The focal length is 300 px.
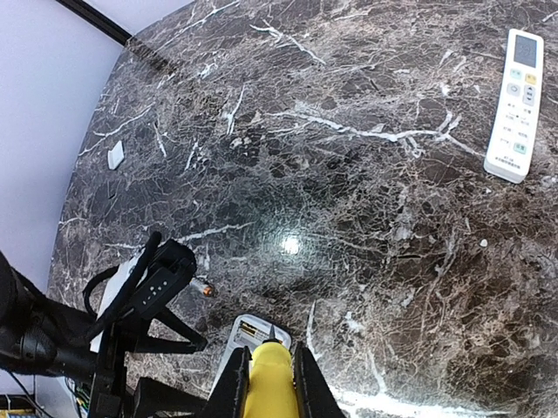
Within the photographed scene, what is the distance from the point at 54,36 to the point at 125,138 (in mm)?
427

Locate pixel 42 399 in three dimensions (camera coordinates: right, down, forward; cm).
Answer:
(-53.8, 44.7, 45.9)

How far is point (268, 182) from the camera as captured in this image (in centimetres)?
29.2

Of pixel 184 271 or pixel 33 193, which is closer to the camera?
pixel 184 271

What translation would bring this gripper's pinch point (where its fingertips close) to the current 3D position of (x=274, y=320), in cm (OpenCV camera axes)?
(0.3, 4.6, 15.6)

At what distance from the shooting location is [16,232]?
1.624 feet

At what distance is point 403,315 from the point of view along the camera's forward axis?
7.80 inches

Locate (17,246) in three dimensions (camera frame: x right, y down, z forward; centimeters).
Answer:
(-56.6, 8.3, 49.9)

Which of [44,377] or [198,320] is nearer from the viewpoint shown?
[198,320]

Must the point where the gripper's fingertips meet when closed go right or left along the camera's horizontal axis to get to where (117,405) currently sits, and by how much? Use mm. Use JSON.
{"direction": "left", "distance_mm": 102}

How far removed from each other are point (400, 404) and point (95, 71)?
88.8 cm

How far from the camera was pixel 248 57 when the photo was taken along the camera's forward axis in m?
0.362

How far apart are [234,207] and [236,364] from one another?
23.3cm

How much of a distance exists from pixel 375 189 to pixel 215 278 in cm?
17.5

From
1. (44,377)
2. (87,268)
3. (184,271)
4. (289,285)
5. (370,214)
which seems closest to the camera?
(184,271)

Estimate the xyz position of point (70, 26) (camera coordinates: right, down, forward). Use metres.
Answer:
(-0.522, -0.476, 0.553)

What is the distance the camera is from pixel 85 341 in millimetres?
166

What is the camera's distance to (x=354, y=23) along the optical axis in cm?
29.0

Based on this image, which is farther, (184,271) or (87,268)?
(87,268)

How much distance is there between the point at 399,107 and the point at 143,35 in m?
0.656

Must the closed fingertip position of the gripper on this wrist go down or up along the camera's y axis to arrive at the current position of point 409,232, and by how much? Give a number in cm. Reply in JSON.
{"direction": "up", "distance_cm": 3.5}

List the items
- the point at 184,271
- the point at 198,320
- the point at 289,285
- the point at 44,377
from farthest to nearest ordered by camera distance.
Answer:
the point at 44,377
the point at 198,320
the point at 289,285
the point at 184,271

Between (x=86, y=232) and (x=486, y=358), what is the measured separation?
0.579m

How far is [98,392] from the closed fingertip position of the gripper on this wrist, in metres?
0.136

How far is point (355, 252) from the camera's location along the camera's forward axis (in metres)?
0.231

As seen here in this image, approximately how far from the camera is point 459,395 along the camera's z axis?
0.157 m

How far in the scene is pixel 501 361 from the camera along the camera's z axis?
0.488ft
